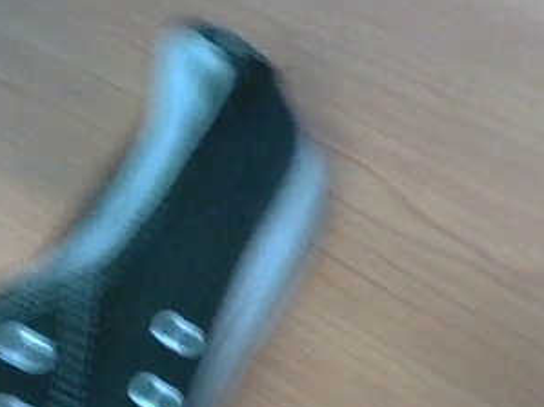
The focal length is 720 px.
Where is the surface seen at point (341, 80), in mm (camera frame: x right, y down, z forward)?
(26, -45, 270)

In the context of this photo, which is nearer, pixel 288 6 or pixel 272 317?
pixel 272 317

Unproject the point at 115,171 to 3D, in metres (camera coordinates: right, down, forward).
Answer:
(-0.056, -0.011, 0.269)

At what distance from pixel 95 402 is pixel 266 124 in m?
0.092

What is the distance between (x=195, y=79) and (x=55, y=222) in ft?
0.285

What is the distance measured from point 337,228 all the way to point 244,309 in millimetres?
47

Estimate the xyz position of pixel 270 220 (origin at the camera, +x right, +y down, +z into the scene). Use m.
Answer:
(0.000, 0.005, 0.215)

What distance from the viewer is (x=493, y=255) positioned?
0.742ft

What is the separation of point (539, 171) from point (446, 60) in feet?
0.188

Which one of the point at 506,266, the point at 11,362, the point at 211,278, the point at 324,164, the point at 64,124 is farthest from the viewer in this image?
the point at 64,124

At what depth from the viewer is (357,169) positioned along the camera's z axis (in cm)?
25.1

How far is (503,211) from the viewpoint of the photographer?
23.3cm

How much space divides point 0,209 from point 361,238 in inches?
5.16

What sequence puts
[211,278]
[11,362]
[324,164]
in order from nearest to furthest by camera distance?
[11,362] < [211,278] < [324,164]

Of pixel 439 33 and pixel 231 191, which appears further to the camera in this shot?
pixel 439 33

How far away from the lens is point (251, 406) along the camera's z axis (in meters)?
0.218

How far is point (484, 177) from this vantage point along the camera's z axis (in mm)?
240

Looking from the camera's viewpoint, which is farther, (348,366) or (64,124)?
(64,124)

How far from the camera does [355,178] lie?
0.818 feet

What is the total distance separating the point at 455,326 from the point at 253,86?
3.76 inches

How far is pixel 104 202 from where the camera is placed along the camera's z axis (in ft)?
0.714

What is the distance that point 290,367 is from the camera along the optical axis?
22.2 centimetres

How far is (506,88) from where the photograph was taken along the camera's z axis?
256 millimetres
